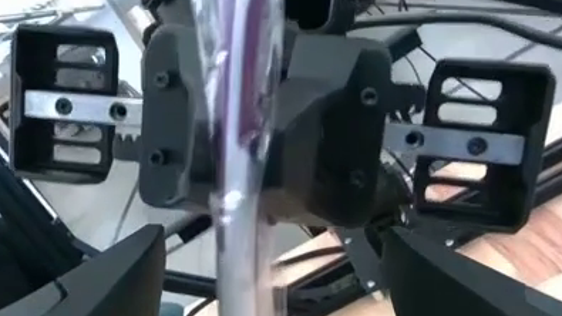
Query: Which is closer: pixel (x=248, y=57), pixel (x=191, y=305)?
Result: Pixel (x=248, y=57)
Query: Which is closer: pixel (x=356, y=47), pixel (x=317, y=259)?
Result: Pixel (x=356, y=47)
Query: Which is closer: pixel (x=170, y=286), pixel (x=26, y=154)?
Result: Pixel (x=26, y=154)
